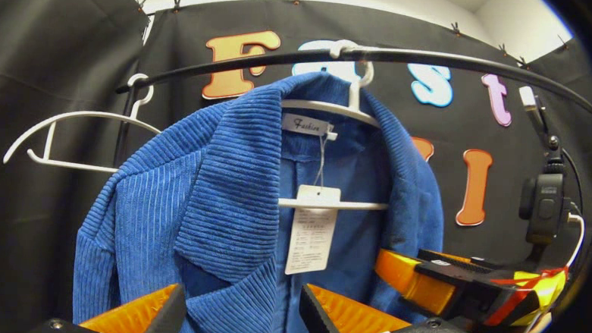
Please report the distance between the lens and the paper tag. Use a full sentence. Looking through the camera, the paper tag is about 8.3 inches away.
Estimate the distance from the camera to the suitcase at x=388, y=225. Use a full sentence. This photo doesn't show any suitcase.
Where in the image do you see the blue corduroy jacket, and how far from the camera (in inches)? x=217, y=212, 5.1 inches
